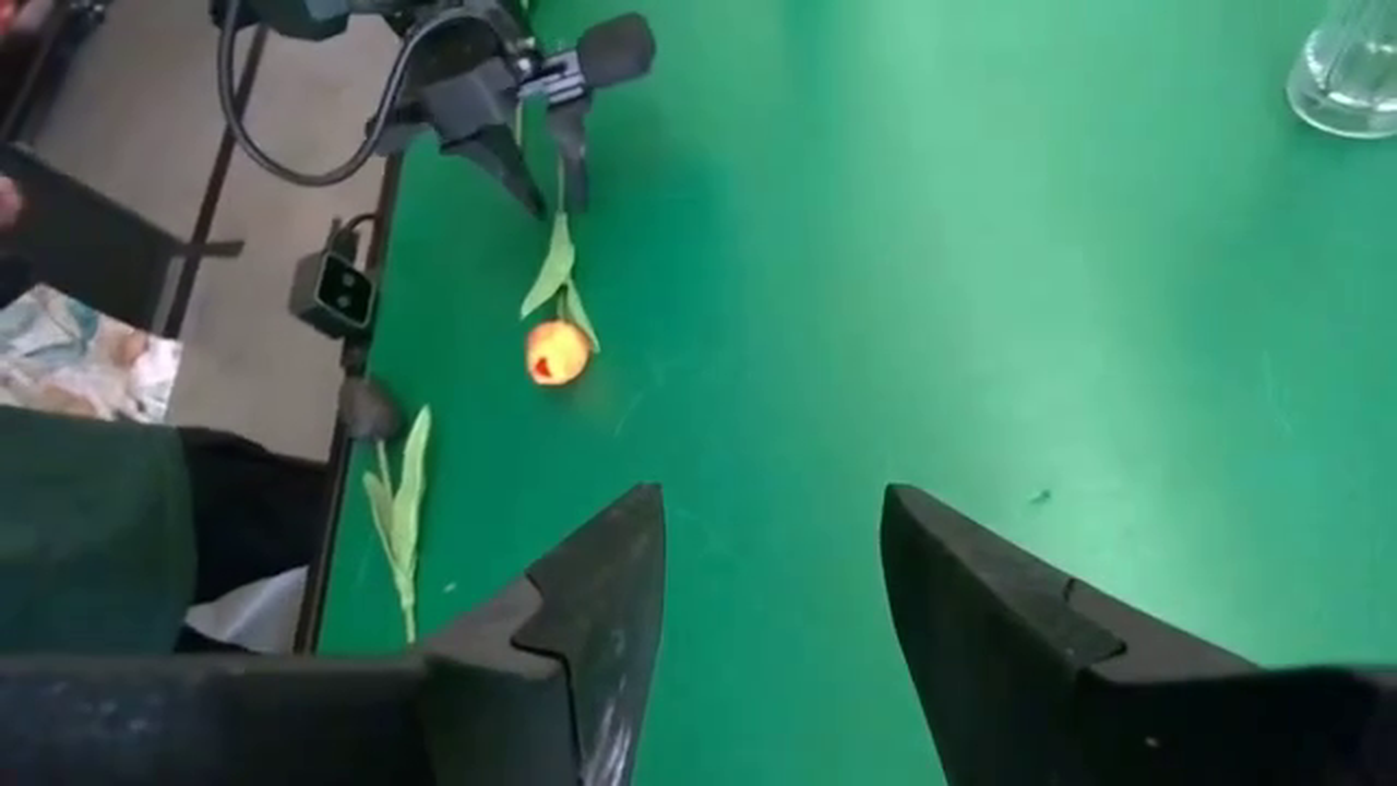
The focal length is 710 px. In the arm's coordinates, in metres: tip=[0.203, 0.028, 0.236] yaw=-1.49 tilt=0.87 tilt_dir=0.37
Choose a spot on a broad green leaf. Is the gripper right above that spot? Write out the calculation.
Broad green leaf: pixel (555, 274)
Where the gripper would land: (905, 671)
Offset right in the image ≈ -0.191 m
Offset up in the image ≈ 0.247 m
Image right, in the arm's axes = (cos(yaw), sin(yaw)) = (cos(-1.49), sin(-1.49)) = (0.081, -0.997)
Image up, in the arm's axes = (-sin(yaw), cos(yaw)) = (0.997, 0.081)
Move = offset right × image right + offset up × image up = -0.191 × (0.081, -0.997) + 0.247 × (0.997, 0.081) = (0.231, 0.210) m
Target = tip + move = (0.203, 0.028) + (0.231, 0.210) = (0.434, 0.238) m
Length of the move = √(0.231² + 0.210²) = 0.312 m
Lined up (within 0.02 m)? 0.312 ≥ 0.02, so no
